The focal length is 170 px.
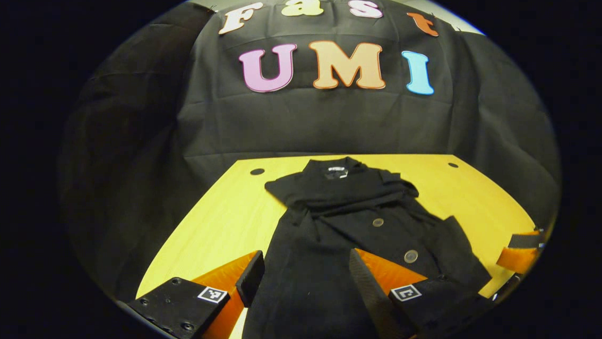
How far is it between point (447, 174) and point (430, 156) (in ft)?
0.616

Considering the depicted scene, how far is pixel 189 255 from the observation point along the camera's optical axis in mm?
216

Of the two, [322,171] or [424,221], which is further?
[322,171]

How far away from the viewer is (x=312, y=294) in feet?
0.515

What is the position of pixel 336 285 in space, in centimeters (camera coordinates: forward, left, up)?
(16.8, -4.5, -17.2)

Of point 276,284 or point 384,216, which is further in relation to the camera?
point 384,216

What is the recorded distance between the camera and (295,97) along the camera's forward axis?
71.0cm

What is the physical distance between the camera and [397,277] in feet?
0.240

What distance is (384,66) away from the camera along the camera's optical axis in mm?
573

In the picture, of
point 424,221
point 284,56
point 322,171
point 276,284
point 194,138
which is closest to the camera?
point 276,284

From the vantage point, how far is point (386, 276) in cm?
7.8

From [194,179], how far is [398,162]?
1.043m

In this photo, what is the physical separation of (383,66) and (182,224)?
985 millimetres

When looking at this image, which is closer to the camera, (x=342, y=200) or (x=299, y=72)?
(x=342, y=200)

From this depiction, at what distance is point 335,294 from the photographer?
15.4 cm

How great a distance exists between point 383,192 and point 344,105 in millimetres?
533

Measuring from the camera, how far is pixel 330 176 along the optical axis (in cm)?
45.0

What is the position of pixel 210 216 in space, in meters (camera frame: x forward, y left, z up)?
(0.325, 0.205, -0.116)

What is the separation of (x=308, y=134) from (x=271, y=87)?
0.316 m

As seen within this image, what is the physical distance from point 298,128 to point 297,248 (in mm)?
643

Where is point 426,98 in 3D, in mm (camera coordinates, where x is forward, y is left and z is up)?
(575, -597, 407)

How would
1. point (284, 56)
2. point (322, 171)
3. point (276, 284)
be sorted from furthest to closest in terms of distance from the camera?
point (284, 56) > point (322, 171) > point (276, 284)

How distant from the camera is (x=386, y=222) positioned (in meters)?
0.260
